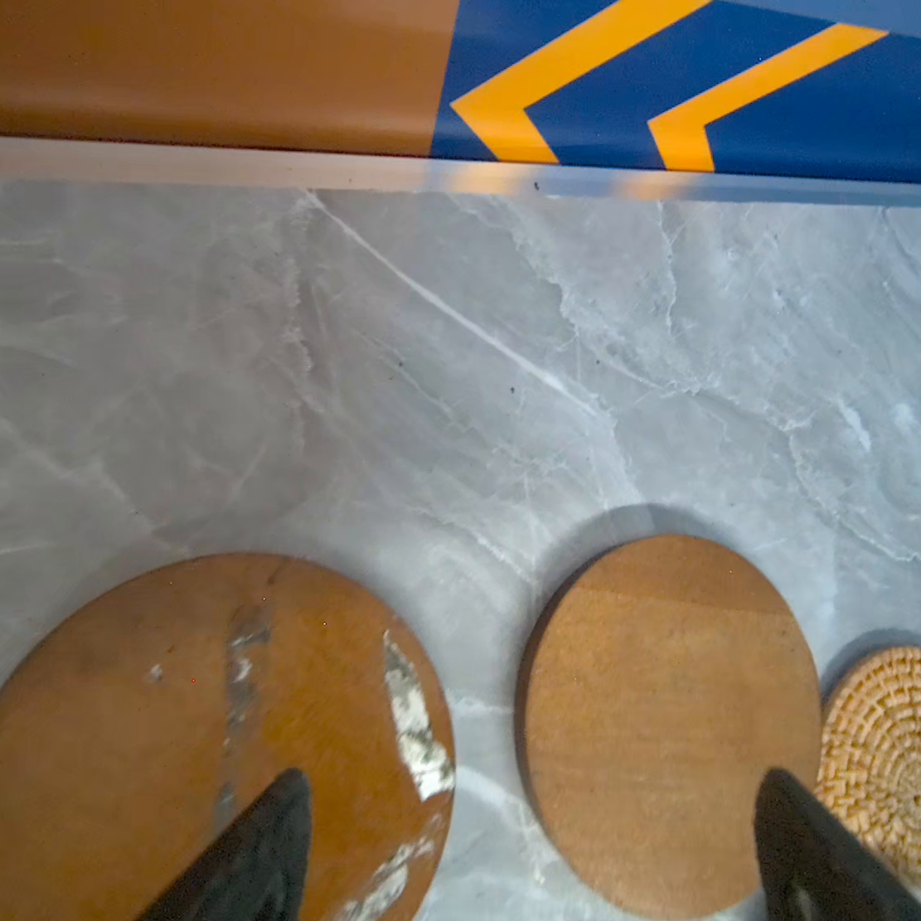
<question>In which lateral direction, left or right, does the small brown disc @ 917,770 sit relative to the gripper?</question>
<answer>right</answer>
<question>The small brown disc @ 917,770 — how far ahead of the fingertips along the approach axis?</question>
<answer>around 3.2 inches</answer>
